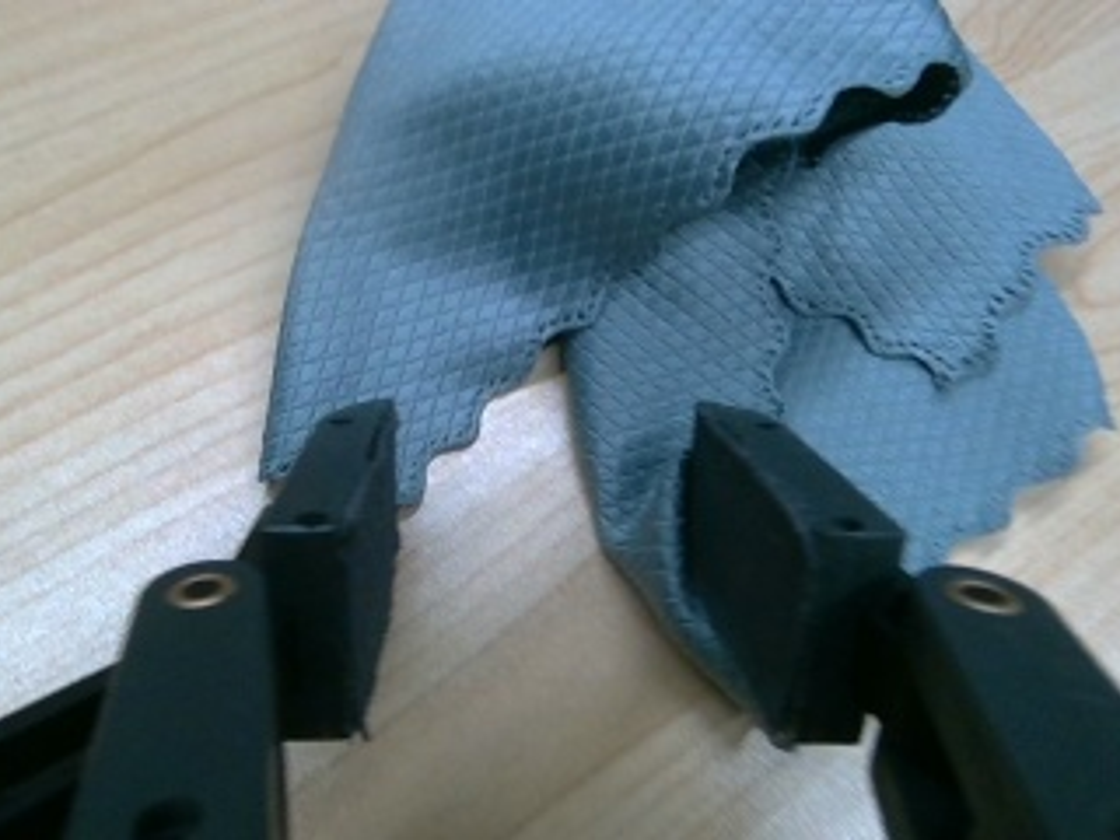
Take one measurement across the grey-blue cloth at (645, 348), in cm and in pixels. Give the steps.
True size ≈ 11.6 cm
Edge pixels: (281, 348), (1086, 348)
Apparent size = 1086 - 281 = 805 px
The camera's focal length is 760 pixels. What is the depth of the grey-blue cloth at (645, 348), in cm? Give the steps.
Depth = focal length * true size / apparent size = 760 * 11.6 / 805 = 11.0 cm
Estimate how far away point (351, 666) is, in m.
0.07
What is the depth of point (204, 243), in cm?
13.7
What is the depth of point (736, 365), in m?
0.10
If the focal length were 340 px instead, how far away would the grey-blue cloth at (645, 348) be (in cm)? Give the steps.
Depth = focal length * true size / apparent size = 340 * 11.6 / 805 = 4.9 cm
